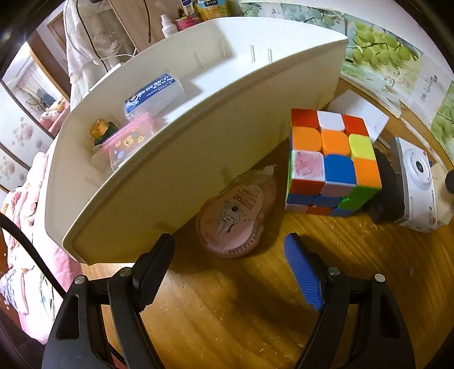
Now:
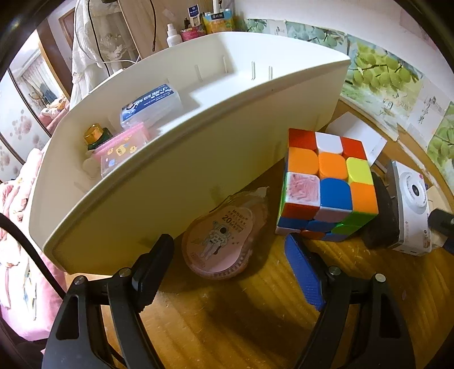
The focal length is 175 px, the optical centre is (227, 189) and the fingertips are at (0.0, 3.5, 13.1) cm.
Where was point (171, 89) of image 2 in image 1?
[173, 78]
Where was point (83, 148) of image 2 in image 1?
[90, 144]
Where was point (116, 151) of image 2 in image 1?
[124, 143]
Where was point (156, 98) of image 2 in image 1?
[158, 88]
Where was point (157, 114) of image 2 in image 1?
[161, 103]
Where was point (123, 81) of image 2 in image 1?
[123, 75]
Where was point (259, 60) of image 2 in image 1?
[257, 43]
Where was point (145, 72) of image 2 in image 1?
[144, 64]
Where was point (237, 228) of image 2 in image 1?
[248, 206]
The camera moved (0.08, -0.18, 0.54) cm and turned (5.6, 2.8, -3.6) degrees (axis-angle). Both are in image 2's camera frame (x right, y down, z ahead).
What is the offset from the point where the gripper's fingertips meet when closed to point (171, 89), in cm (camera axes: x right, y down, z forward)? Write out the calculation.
Match in image 1: (173, 78)
Lens distortion: too large to triangulate
Estimated depth ≈ 20.8 cm
Right of the camera ≈ -7.8 cm
Down from the camera ≈ -14.1 cm
From the fingertips = (right, down, depth) − fingertips = (-7.8, -14.1, 20.8) − (0.0, 3.5, 13.1) = (-7.8, -17.6, 7.7) cm
Between the fingers? no
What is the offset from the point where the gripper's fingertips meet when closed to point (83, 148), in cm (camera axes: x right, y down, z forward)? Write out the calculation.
Match in image 1: (90, 144)
Lens distortion: too large to triangulate
Estimated depth ≈ 19.7 cm
Right of the camera ≈ -22.5 cm
Down from the camera ≈ -6.4 cm
From the fingertips = (right, down, depth) − fingertips = (-22.5, -6.4, 19.7) − (0.0, 3.5, 13.1) = (-22.5, -9.9, 6.6) cm
Between the fingers? no
